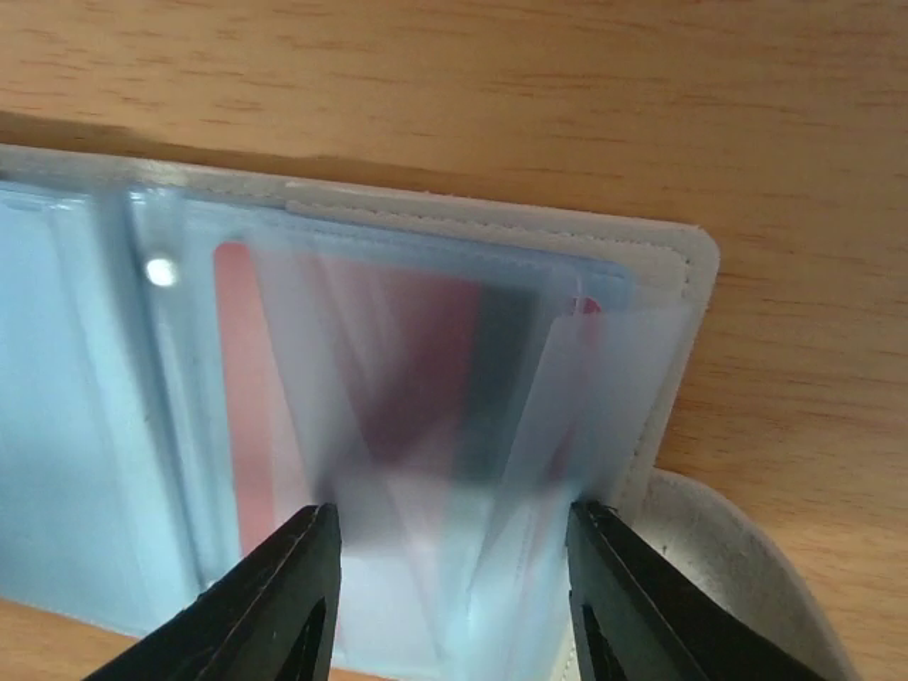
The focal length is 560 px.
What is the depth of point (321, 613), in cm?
8.6
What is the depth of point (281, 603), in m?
0.068
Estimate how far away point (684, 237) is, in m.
0.074
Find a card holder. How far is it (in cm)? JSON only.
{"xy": [446, 368], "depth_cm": 8.5}
